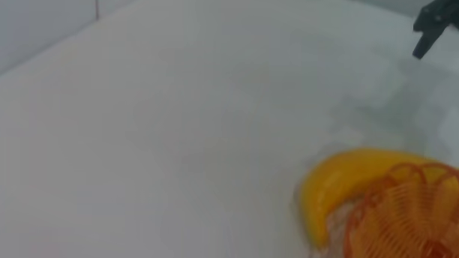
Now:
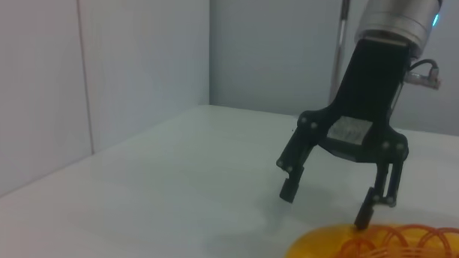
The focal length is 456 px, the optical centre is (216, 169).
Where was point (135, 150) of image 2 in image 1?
[142, 19]
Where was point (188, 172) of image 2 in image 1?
[202, 57]
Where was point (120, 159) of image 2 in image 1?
[127, 31]
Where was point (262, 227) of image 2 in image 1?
[281, 137]
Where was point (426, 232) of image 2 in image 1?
[446, 172]
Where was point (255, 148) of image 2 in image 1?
[271, 32]
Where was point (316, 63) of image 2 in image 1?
out of view
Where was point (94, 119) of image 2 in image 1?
out of view
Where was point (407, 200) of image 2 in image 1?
[421, 116]
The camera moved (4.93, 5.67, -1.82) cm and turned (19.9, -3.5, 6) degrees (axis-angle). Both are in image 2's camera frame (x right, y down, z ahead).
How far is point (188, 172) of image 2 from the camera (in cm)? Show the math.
In image 1: (202, 57)
Lens distortion: small
With the camera's turn undone = (202, 57) rotated by (-19.9, 3.5, -6) degrees = (227, 218)
Shift in y = 218 − 172 = 46 px
Pixels from centre = 218 − 169 = 49 px
Depth = (focal length × move down − pixels from centre × move ahead) ÷ shift = (456 × 5.67 − 49 × (-1.82)) ÷ 46 = (2585.52 − (-89.18)) ÷ 46 = 2674.7 ÷ 46 = 58.1 cm
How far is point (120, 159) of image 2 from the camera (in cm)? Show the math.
In image 1: (127, 31)
Lens distortion: small
With the camera's turn undone = (127, 31) rotated by (-19.9, 3.5, -6) degrees = (154, 202)
Shift in y = 202 − 159 = 43 px
Pixels from centre = 202 − 169 = 33 px
Depth = (focal length × move down − pixels from centre × move ahead) ÷ shift = (456 × 5.67 − 33 × (-1.82)) ÷ 43 = (2585.52 − (-60.06)) ÷ 43 = 2645.58 ÷ 43 = 61.5 cm
